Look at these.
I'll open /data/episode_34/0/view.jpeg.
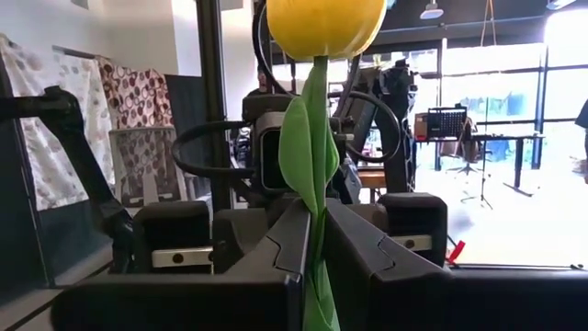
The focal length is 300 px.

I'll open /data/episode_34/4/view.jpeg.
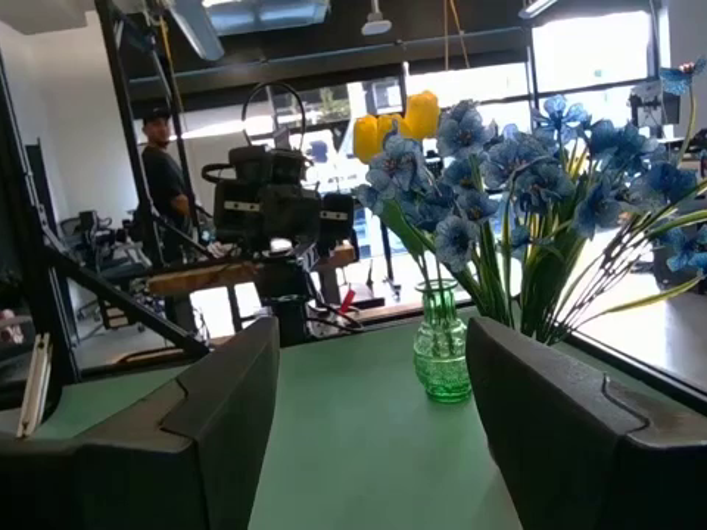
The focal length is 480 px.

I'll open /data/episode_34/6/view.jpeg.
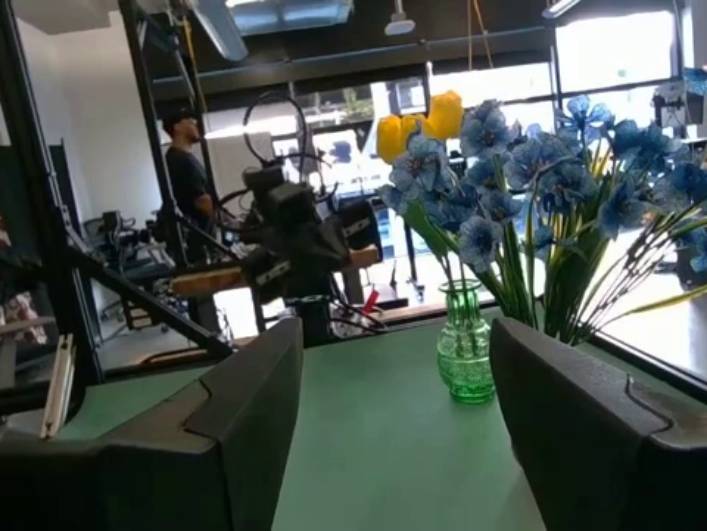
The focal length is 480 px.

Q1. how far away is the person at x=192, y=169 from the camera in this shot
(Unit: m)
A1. 2.87 meters

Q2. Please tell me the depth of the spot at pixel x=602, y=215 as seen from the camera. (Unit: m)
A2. 0.29 meters

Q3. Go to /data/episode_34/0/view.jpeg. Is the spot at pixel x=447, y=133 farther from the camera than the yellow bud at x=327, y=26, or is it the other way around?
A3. The spot at pixel x=447, y=133

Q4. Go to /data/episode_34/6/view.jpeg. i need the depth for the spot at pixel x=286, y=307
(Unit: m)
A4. 0.78 meters

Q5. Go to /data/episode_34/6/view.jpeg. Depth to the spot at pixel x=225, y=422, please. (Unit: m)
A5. 0.06 meters

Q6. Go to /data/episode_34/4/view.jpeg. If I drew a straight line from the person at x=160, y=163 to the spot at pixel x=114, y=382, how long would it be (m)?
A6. 2.32 meters

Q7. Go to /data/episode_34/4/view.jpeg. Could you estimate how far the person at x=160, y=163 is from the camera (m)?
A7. 2.77 meters

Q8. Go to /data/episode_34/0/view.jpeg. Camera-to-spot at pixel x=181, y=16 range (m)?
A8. 3.61 meters

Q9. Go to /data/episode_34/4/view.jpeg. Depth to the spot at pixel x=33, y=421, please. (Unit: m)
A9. 0.63 meters

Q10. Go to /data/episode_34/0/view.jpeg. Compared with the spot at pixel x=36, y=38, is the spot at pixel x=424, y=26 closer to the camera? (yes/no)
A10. No

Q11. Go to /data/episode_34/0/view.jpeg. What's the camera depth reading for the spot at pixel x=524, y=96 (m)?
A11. 3.97 meters

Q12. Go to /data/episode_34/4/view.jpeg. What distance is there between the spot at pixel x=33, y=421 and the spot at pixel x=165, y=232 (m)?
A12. 1.73 meters

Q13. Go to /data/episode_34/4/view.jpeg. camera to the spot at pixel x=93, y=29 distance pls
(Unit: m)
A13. 3.78 meters

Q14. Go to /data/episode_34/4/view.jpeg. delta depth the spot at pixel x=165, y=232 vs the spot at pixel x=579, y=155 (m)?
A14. 1.94 meters

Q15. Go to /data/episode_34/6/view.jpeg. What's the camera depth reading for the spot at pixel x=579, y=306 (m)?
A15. 0.34 meters

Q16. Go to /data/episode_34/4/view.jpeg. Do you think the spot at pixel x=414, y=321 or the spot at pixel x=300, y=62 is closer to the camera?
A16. The spot at pixel x=414, y=321

